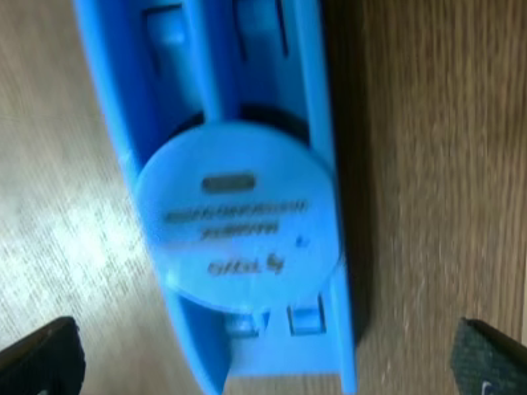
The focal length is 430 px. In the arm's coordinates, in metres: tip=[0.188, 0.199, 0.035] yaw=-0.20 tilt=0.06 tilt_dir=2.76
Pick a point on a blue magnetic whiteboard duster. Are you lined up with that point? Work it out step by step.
Blue magnetic whiteboard duster: pixel (199, 12)
Where the gripper would land: (275, 282)
Offset right in the image ≈ -0.016 m
Offset up in the image ≈ 0.066 m
Image right, in the arm's axes = (cos(yaw), sin(yaw)) = (cos(-0.20), sin(-0.20)) = (0.980, -0.199)
Image up, in the arm's axes = (-sin(yaw), cos(yaw)) = (0.199, 0.980)
Move = offset right × image right + offset up × image up = -0.016 × (0.980, -0.199) + 0.066 × (0.199, 0.980) = (-0.003, 0.068) m
Goal = tip + move = (0.188, 0.199) + (-0.003, 0.068) = (0.185, 0.267) m
Distance to move = √((-0.003)² + 0.068²) = 0.068 m
Lined up (within 0.02 m)? 0.068 ≥ 0.02, so no
